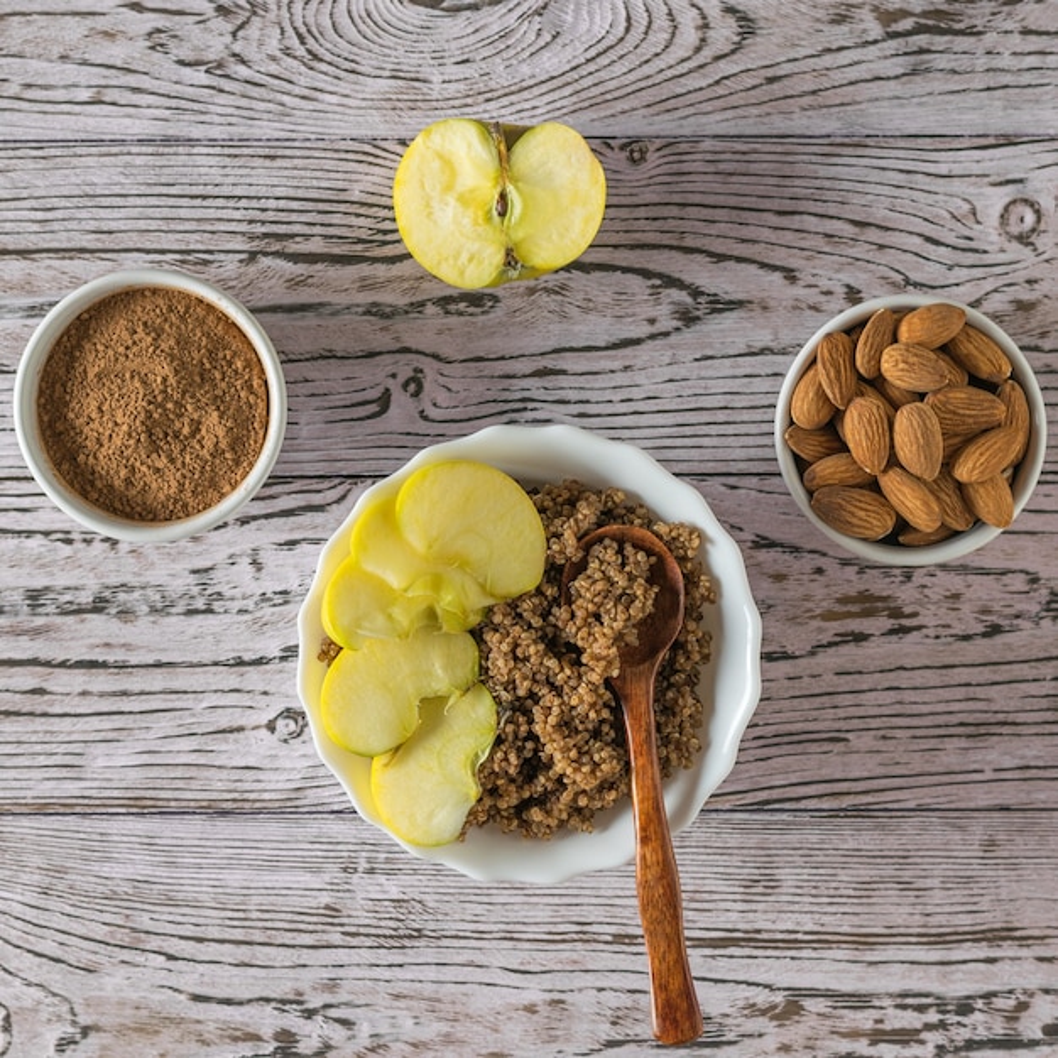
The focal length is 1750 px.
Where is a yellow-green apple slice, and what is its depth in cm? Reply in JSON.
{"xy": [497, 200], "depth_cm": 54.9}
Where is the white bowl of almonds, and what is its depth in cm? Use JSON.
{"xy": [911, 430], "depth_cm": 54.6}
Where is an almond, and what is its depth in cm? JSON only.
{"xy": [854, 511], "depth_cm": 55.5}
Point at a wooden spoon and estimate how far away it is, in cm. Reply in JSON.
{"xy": [649, 790], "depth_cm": 53.0}
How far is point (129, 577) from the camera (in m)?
0.599
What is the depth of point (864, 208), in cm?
59.3
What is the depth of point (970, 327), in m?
0.562
